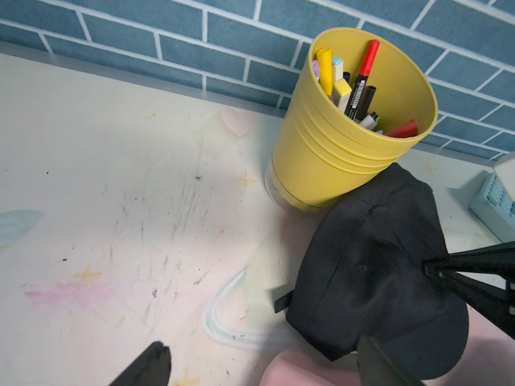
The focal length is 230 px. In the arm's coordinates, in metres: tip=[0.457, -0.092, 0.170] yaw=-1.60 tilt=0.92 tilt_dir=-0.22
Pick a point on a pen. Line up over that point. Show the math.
Pen: at (363, 77)
Where the gripper would land: (223, 333)
Offset right in the picture: about 0.108 m
Offset up in the picture: about 0.216 m
Picture right, in the arm's axes = (cos(yaw), sin(yaw)) = (cos(-1.60), sin(-1.60)) = (-0.029, -1.000)
Picture up, in the arm's axes = (-sin(yaw), cos(yaw)) = (1.000, -0.029)
Move = offset right * picture right + offset up * picture up = 0.108 * (-0.029, -1.000) + 0.216 * (1.000, -0.029) = (0.213, -0.114) m
Target = tip + move = (0.457, -0.092) + (0.213, -0.114) = (0.670, -0.206) m
Length of the move = sqrt(0.213^2 + (-0.114)^2) = 0.242 m
Lined up already (within 0.02 m)? 0.242 >= 0.02, so no
